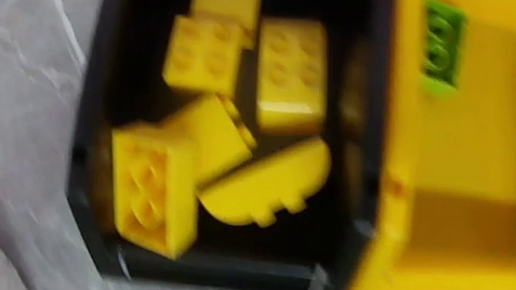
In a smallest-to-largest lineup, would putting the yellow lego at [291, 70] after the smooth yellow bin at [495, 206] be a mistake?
yes
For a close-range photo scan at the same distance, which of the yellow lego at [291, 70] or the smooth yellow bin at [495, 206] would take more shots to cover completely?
the smooth yellow bin
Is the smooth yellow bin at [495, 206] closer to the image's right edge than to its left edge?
yes
